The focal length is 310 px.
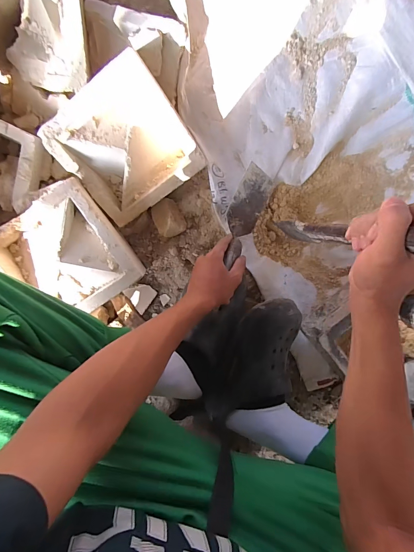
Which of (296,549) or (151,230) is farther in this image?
(151,230)

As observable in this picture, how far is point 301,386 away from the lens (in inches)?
25.20

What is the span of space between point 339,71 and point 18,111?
1.946ft

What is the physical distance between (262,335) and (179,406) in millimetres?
222

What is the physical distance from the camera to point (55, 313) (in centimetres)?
38.4

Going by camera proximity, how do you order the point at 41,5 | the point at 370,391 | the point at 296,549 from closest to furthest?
the point at 370,391
the point at 296,549
the point at 41,5

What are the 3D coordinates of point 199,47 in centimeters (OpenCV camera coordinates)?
(-1.4, -42.6, 58.3)

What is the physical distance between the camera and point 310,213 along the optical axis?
0.611 metres

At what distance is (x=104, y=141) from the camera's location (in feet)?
1.640

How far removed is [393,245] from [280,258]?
37.1 cm

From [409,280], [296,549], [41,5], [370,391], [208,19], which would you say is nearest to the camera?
[409,280]

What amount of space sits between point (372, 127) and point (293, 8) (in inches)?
10.08

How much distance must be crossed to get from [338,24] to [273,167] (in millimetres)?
277

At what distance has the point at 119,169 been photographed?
53.7 centimetres

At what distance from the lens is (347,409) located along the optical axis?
1.071ft

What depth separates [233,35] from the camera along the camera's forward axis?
57.9cm

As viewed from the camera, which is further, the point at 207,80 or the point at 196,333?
the point at 207,80

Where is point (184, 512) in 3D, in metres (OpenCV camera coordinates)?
(-0.024, 0.252, 0.332)

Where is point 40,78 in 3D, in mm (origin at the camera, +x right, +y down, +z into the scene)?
(-265, -315, 497)

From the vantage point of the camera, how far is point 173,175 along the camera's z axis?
0.538 metres

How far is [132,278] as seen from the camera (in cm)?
54.0

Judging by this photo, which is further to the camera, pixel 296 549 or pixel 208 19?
pixel 208 19

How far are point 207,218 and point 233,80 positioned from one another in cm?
26.0
